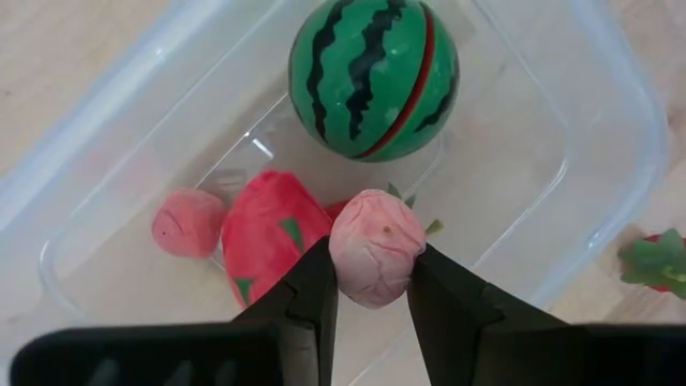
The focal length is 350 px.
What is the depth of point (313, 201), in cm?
14.1
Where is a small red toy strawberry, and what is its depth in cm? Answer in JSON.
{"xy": [654, 256], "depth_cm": 19.2}
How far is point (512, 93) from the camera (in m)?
0.178
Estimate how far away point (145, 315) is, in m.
0.168
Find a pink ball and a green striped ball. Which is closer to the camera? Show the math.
Pink ball: pixel (377, 242), depth ≈ 8.4 cm
Green striped ball: pixel (375, 68), depth ≈ 10.4 cm
Depths: 8.4 < 10.4
Answer: pink ball
